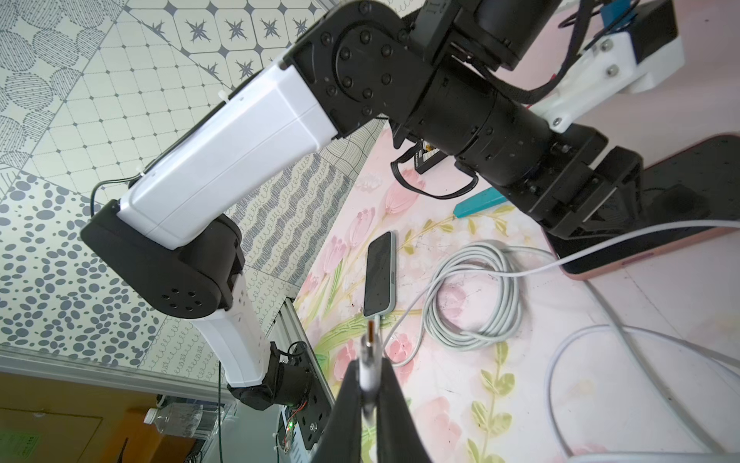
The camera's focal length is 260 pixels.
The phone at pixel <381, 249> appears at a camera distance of 501mm.
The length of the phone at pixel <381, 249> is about 148mm.
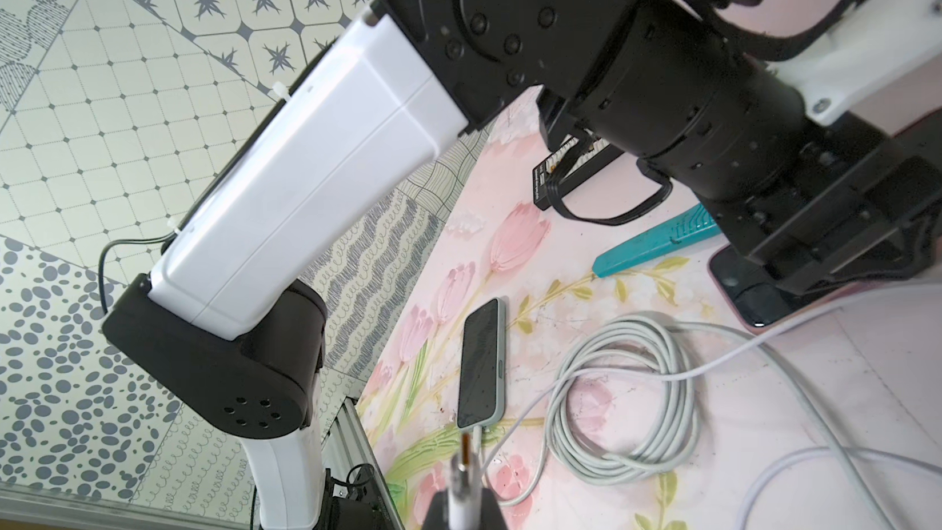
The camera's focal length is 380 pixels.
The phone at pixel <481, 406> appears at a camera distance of 430mm.
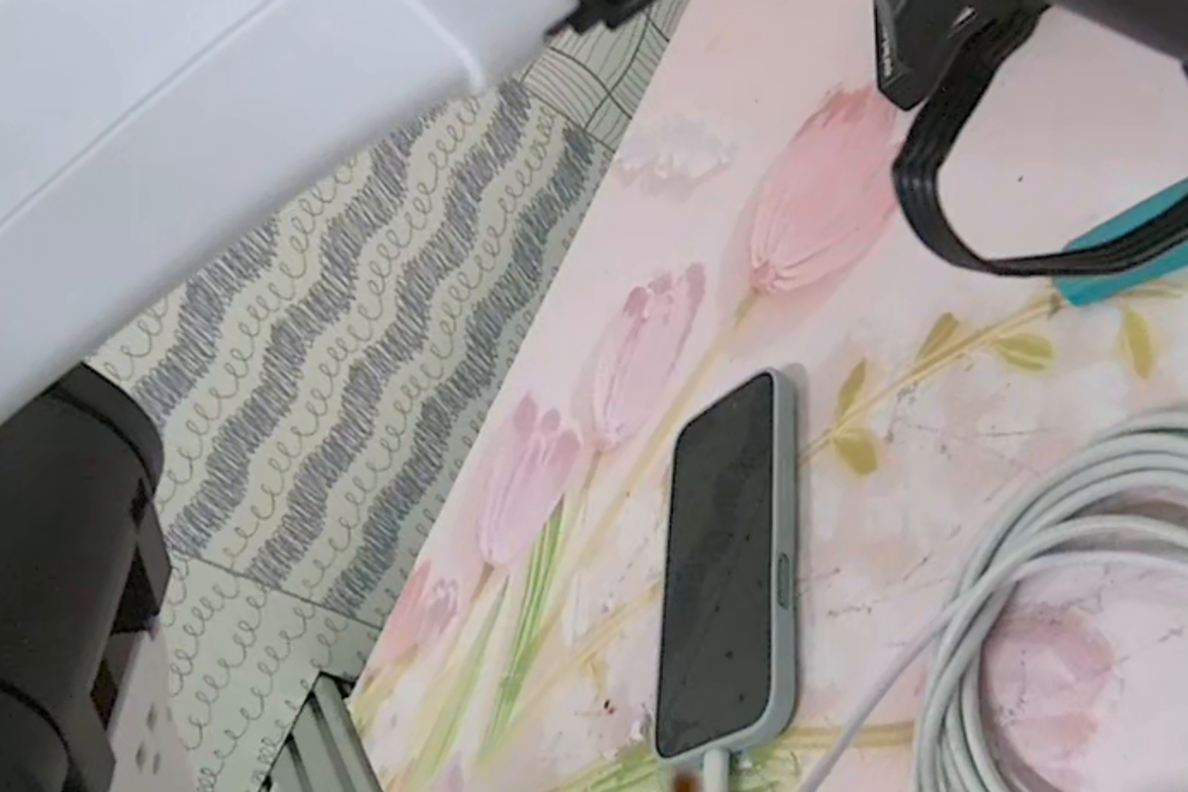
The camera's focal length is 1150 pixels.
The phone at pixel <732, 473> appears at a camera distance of 490mm.
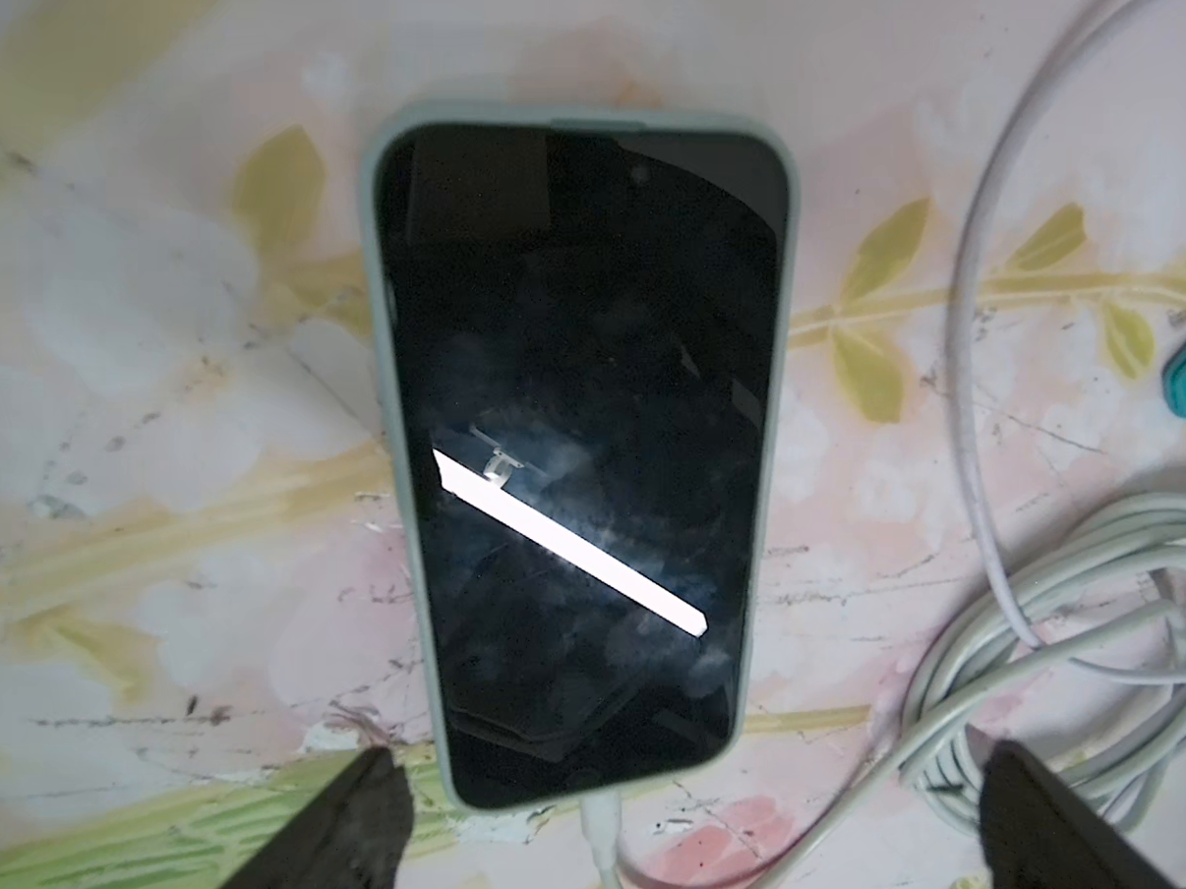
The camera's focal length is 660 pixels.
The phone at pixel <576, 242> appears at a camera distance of 112mm.
